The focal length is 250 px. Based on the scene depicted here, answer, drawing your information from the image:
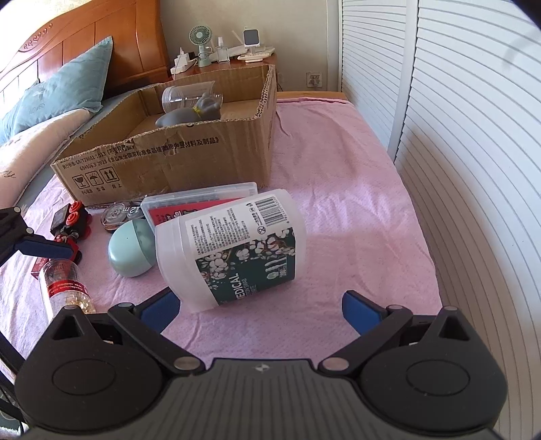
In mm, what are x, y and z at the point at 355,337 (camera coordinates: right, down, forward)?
(60, 68, 145)

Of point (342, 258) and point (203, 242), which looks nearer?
point (203, 242)

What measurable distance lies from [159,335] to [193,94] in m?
0.383

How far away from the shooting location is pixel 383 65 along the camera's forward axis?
23.25 inches

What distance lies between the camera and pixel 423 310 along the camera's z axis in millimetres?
147

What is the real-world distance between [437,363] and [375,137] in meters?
0.325

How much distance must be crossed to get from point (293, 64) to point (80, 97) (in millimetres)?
1047

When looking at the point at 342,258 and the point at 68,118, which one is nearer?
the point at 342,258

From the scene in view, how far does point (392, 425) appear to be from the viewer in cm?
3.4

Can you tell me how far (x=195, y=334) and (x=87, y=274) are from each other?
5.36 inches

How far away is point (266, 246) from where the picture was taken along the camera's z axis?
13.7 centimetres

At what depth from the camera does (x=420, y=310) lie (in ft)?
0.485

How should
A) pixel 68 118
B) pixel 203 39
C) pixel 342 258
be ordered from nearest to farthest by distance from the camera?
pixel 342 258 → pixel 68 118 → pixel 203 39

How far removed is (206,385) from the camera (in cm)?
4.8

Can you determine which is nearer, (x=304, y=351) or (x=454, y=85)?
(x=304, y=351)

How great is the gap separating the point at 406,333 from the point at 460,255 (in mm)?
402

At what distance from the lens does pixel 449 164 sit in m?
0.355

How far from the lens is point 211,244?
0.433ft

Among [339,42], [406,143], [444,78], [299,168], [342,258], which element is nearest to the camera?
[342,258]

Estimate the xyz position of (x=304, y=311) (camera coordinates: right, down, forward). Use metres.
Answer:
(0.028, 0.053, 0.163)

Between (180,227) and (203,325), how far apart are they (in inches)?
2.80

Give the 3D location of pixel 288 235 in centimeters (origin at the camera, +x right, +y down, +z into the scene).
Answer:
(1.4, 0.1, 13.7)

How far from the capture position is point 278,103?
391 mm
